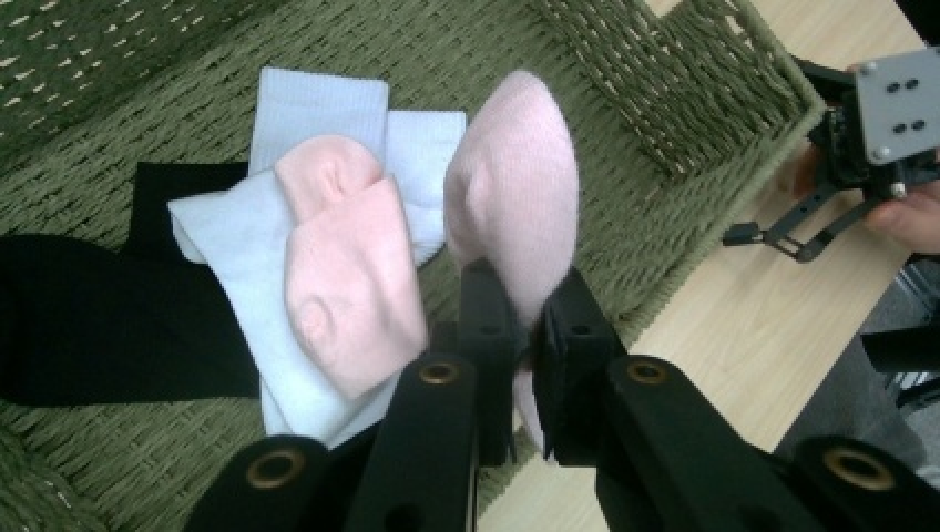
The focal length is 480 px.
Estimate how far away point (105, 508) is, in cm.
22.8
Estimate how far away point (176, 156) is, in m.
0.253
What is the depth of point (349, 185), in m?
0.230
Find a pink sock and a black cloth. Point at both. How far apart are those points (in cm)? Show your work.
Pink sock: at (351, 282), depth ~ 21.9 cm
Black cloth: at (123, 333), depth ~ 22.5 cm
Offset across the image ~ 11.3 cm
Depth offset = 22.5 - 21.9 = 0.6 cm
Distance = sqrt(offset across the image**2 + depth offset**2) = sqrt(11.3**2 + 0.6**2) = 11.3 cm
